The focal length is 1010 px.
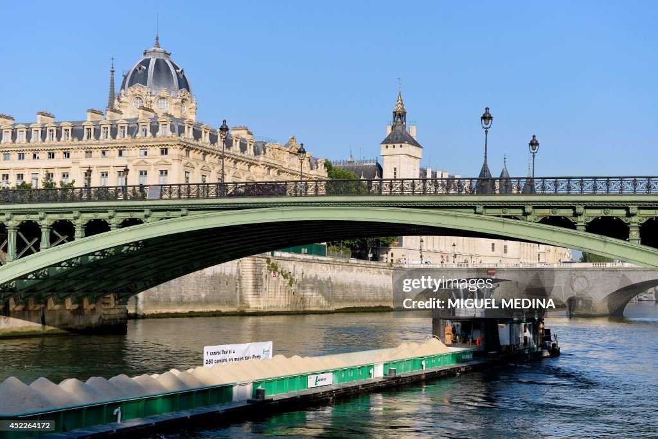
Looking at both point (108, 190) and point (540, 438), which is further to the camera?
point (108, 190)

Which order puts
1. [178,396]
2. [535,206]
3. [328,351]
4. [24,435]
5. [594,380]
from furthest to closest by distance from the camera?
[328,351]
[594,380]
[535,206]
[178,396]
[24,435]

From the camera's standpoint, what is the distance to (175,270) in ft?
179

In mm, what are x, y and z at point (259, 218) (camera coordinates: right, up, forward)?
(-2650, 37, 38250)

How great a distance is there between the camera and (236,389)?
28.5 metres

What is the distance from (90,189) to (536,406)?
21.0m

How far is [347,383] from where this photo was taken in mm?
33500

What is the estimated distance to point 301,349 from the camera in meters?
50.6

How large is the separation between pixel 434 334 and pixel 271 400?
782 inches

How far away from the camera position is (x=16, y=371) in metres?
38.1

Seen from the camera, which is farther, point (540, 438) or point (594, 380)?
point (594, 380)

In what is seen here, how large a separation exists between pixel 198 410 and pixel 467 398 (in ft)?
37.5

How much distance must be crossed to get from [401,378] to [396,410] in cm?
506

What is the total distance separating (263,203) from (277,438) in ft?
46.4

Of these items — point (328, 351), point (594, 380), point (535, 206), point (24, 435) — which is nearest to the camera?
point (24, 435)

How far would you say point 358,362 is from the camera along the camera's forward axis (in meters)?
36.4

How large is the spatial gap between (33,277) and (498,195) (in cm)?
2191

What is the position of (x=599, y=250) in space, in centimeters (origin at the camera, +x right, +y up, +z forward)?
(836, -96, 3112)

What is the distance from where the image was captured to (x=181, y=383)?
2733cm

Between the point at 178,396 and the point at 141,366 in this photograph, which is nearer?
the point at 178,396

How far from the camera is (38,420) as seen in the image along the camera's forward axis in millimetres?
22453

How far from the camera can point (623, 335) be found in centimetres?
6688

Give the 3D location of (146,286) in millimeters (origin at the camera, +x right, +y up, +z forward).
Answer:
(-10127, -3733, 55938)
